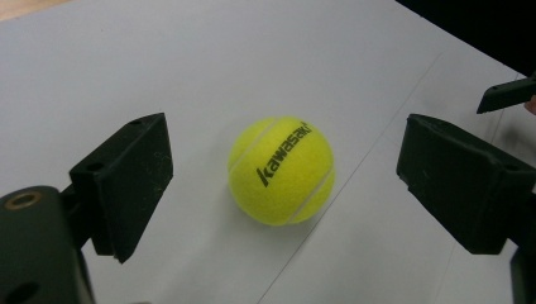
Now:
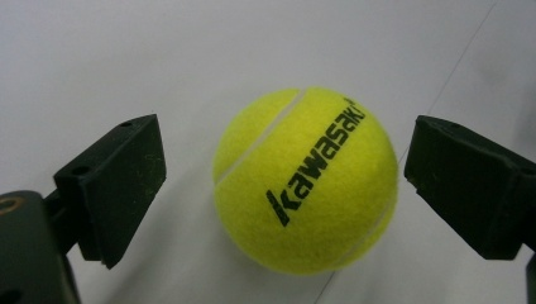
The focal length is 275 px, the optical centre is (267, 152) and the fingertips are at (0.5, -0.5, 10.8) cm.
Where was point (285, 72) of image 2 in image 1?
[274, 108]
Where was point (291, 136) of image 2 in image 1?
[269, 140]
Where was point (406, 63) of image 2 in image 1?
[365, 100]
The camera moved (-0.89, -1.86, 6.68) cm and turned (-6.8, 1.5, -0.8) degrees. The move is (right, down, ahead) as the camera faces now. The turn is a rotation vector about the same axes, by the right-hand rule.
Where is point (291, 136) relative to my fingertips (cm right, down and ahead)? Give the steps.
Same point in image 1: (269, 140)
Lens distortion: small
Corrected for the turn = (269, 140) rotated by (6.8, -1.5, 0.8) degrees = (262, 107)
Parallax in x = 262 - 291 = -29 px
Pixels from centre = 262 - 267 = -5 px
Depth = (focal length * move right - pixels from centre * move ahead) / parallax = (275 * (-0.89) - (-5) * 6.68) / (-29) = (-244.75 - (-33.4)) / (-29) = -211.35 / (-29) = 7.3 cm
Right of the camera = (x - centre x) * depth / focal length = (291 - 267) * 7.3 / 275 = 0.6 cm
Down from the camera = (y - centre y) * depth / focal length = (136 - 152) * 7.3 / 275 = -0.4 cm
From the fingertips = (right, down, depth) - fingertips = (0.6, -0.4, 7.3) - (0.5, -0.5, 10.8) = (0.1, 0.1, -3.5) cm
If I closed now, would that point be between the fingertips? maybe
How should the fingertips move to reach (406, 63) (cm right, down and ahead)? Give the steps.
Same point in image 1: (365, 100)
Lens distortion: small
Corrected for the turn = (365, 100) rotated by (6.8, -1.5, 0.8) degrees = (361, 67)
Parallax in x = 361 - 406 = -45 px
Pixels from centre = 361 - 267 = 94 px
Depth = (focal length * move right - pixels from centre * move ahead) / parallax = (275 * (-0.89) - 94 * 6.68) / (-45) = (-244.75 - 627.92) / (-45) = -872.67 / (-45) = 19.4 cm
Right of the camera = (x - centre x) * depth / focal length = (406 - 267) * 19.4 / 275 = 9.8 cm
Down from the camera = (y - centre y) * depth / focal length = (63 - 152) * 19.4 / 275 = -6.3 cm
From the fingertips = (right, down, depth) - fingertips = (9.8, -6.3, 19.4) - (0.5, -0.5, 10.8) = (9.3, -5.8, 8.6) cm
If I closed now, would that point be between the fingertips? no
